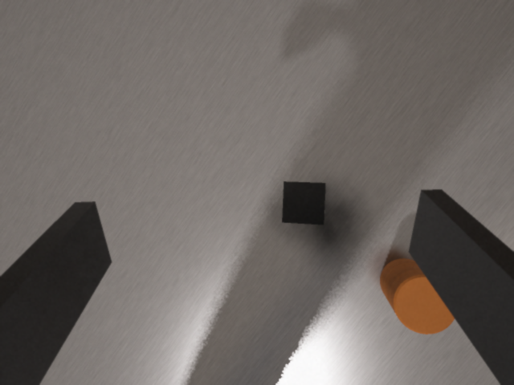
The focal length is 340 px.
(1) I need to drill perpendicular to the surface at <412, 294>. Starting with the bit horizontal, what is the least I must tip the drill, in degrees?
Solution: Roughly 90 degrees.
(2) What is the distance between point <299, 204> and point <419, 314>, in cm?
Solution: Roughly 10.8 centimetres.
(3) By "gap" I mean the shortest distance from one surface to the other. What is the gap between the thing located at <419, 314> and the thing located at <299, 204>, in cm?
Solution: Roughly 6.1 centimetres.
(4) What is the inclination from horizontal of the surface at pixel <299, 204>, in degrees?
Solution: Roughly 0 degrees.
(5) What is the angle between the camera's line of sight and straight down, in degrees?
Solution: Roughly 12 degrees.
